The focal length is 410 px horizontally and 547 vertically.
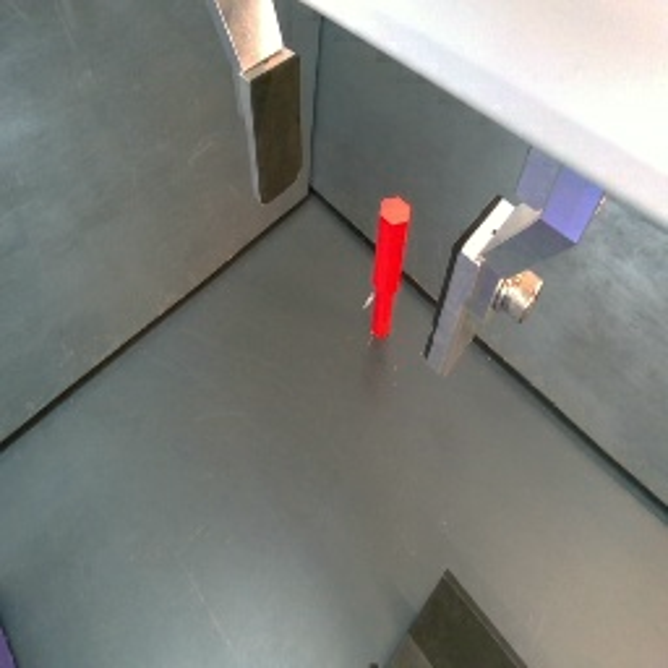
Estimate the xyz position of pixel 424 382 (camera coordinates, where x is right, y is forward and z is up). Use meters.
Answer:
(0.081, 0.339, -0.028)

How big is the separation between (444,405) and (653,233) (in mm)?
173

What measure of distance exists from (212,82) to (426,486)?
32.5 centimetres

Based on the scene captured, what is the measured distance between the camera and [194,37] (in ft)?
1.199

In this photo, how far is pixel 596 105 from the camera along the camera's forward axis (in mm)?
62

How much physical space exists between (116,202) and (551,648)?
0.399 metres

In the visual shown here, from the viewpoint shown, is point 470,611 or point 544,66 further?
point 470,611

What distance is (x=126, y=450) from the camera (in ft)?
1.016

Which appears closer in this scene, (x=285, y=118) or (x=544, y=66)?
(x=544, y=66)

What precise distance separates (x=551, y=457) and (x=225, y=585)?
24.7 cm

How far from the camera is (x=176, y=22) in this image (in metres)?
0.357

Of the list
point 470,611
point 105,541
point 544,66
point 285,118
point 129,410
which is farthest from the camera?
point 129,410

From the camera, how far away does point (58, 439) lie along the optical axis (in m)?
0.312

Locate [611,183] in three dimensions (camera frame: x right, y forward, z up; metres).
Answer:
(0.045, 0.064, 0.018)

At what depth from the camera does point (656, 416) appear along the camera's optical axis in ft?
0.936

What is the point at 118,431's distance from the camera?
31.6 centimetres

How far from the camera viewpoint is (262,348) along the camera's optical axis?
0.354m

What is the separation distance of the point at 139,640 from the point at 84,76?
315 millimetres

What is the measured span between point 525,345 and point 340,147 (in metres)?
0.231

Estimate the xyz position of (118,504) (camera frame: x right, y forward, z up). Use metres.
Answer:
(-0.148, 0.290, -0.090)

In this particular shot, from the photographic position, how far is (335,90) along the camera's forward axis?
0.424 m

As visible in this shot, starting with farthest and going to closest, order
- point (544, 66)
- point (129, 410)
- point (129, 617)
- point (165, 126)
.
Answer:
1. point (165, 126)
2. point (129, 410)
3. point (129, 617)
4. point (544, 66)

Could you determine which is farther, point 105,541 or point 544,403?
point 544,403
